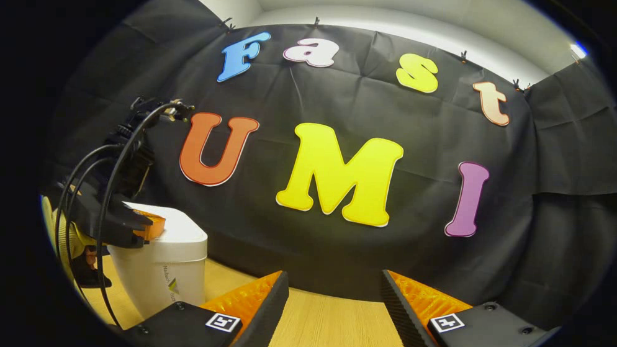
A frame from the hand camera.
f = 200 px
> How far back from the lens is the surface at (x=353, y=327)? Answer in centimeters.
42.1 centimeters.
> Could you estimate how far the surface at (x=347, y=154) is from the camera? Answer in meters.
0.658 meters.
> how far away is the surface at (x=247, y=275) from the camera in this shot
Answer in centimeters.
65.5 centimeters.
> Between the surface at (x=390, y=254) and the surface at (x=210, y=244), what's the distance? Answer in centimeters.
66.7 centimeters.
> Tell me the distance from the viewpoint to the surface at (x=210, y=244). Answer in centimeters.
65.1 centimeters.
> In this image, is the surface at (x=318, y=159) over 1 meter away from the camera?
No.
